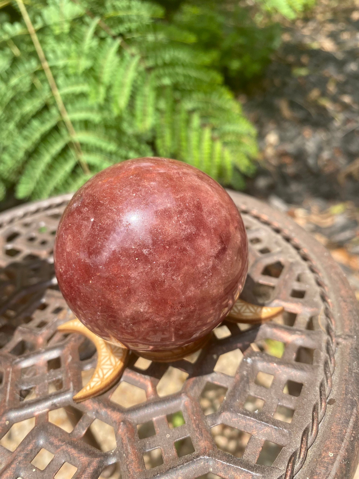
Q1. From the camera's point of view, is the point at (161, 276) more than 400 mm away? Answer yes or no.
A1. no

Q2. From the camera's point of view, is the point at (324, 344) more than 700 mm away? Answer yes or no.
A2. no

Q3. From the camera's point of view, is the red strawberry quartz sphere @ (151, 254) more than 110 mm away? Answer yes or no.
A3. yes

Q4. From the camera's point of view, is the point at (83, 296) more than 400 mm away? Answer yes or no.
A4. no

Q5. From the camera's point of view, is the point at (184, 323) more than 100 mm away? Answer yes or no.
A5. yes

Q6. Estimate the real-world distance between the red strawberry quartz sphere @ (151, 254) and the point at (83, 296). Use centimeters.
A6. 4.3

